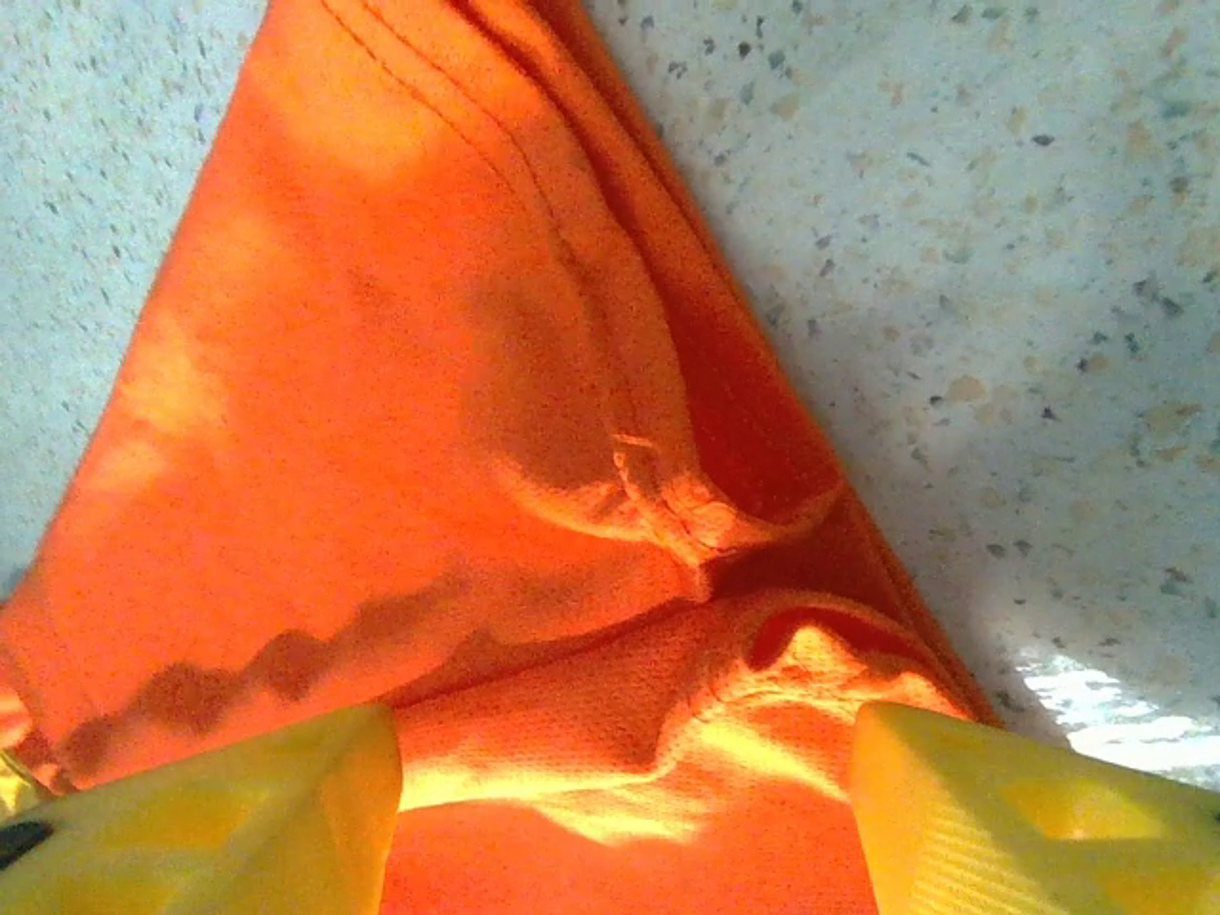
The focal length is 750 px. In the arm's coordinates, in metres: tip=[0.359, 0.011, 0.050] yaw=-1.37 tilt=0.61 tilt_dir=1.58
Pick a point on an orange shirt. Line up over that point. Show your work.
Orange shirt: pixel (460, 448)
Spot straight below the gripper: (671, 694)
Gap right in the image ≈ -0.058 m
Gap up in the image ≈ 0.020 m
Image right, in the arm's axes = (cos(yaw), sin(yaw)) = (cos(-1.37), sin(-1.37)) = (0.199, -0.980)
Image up, in the arm's axes = (-sin(yaw), cos(yaw)) = (0.980, 0.199)
Move = gap right × image right + gap up × image up = -0.058 × (0.199, -0.980) + 0.020 × (0.980, 0.199) = (0.008, 0.061) m
New position = tip + move = (0.359, 0.011) + (0.008, 0.061) = (0.367, 0.072) m
Distance to move = √(0.008² + 0.061²) = 0.062 m
Lined up before the move (within 0.02 m)? 0.062 ≥ 0.02, so no
